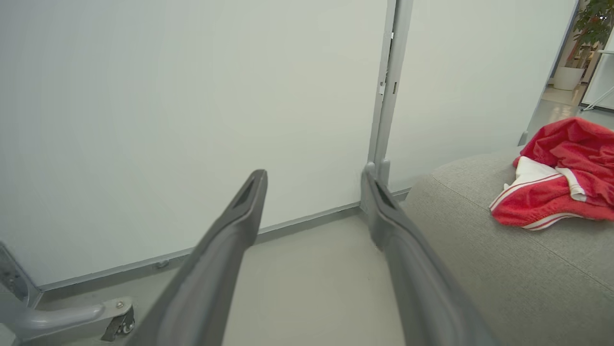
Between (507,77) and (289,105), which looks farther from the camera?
(507,77)

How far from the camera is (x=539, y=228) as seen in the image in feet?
1.16

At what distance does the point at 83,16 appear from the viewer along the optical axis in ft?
1.20

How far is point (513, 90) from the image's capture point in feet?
3.10

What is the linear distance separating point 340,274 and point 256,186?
0.65 meters

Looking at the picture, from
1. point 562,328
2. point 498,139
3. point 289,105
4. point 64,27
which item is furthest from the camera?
point 498,139

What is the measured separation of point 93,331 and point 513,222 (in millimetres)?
859

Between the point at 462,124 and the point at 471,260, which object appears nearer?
the point at 471,260

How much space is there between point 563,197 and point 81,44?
0.82 m

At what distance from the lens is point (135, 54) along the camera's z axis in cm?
41.9

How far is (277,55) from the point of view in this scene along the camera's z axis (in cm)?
52.7

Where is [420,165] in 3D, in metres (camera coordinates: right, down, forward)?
(0.434, -0.006, 0.906)

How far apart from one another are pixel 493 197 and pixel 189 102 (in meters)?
0.63

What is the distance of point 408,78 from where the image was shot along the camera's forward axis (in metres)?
0.71

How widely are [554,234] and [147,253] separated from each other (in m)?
0.85

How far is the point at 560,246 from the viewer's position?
1.107 feet

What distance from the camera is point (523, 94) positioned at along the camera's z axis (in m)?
0.99

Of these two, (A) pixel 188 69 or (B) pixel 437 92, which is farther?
(B) pixel 437 92

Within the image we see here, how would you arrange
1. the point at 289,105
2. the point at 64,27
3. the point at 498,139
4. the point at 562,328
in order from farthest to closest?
the point at 498,139, the point at 289,105, the point at 64,27, the point at 562,328

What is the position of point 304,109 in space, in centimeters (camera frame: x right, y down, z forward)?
(-0.7, -14.8, 61.3)

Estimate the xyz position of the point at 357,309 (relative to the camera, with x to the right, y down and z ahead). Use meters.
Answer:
(0.123, 0.356, 0.583)

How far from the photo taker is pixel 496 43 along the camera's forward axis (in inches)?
31.05

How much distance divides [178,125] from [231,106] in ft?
0.39
